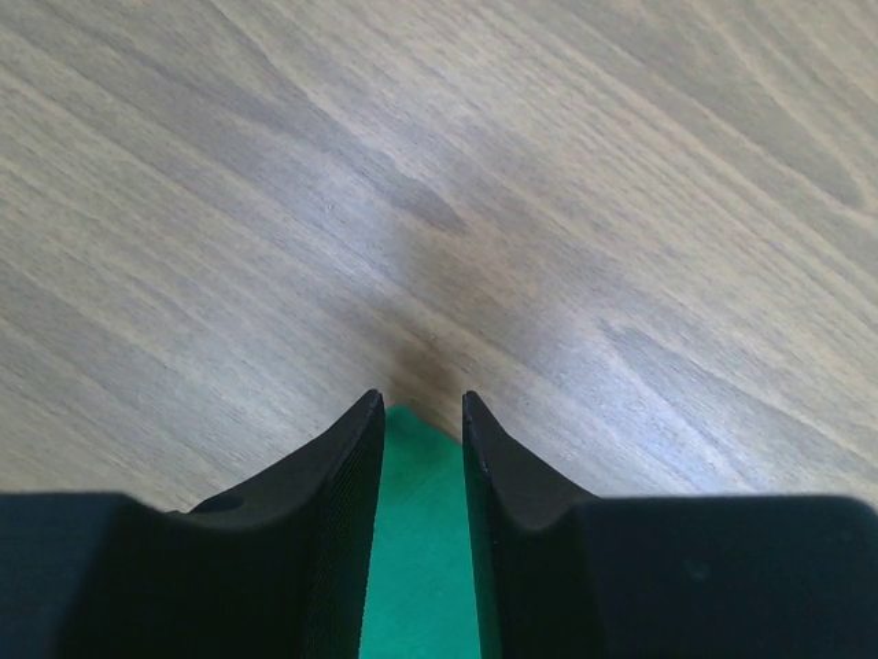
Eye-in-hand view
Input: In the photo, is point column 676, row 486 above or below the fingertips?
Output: below
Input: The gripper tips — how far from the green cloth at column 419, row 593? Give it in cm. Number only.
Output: 7.0
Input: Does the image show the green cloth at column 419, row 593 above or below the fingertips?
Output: below
